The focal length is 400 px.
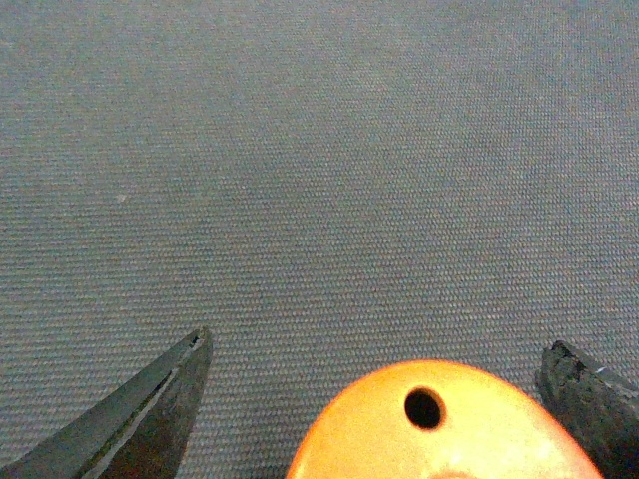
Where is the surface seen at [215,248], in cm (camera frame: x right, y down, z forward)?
(-4.0, 0.1, 14.1)

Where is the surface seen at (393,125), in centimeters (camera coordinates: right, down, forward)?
(2.9, -5.2, 17.0)

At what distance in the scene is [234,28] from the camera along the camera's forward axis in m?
0.196

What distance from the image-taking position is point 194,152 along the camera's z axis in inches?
6.32

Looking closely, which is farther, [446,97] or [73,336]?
[446,97]

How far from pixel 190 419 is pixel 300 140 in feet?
0.373

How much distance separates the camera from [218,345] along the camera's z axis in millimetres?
126

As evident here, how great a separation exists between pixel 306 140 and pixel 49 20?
14.8 centimetres

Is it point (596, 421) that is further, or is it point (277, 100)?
point (277, 100)

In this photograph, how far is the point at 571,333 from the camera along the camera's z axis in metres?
0.131

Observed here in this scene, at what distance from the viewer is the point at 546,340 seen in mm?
129

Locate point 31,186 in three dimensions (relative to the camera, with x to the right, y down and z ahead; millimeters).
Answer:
(-114, -23, 151)

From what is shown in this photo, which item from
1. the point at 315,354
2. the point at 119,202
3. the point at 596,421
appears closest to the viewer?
the point at 596,421

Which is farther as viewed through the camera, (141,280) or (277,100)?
(277,100)

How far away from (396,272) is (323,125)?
0.239 feet

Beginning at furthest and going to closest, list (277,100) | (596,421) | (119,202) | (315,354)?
1. (277,100)
2. (119,202)
3. (315,354)
4. (596,421)

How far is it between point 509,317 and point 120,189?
150 millimetres

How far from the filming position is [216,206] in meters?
0.149

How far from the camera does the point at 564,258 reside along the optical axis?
0.143 m

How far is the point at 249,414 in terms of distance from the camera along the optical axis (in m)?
0.117

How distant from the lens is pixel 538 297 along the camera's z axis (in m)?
0.136

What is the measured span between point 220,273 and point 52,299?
5.6 cm

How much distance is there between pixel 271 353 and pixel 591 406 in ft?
0.279
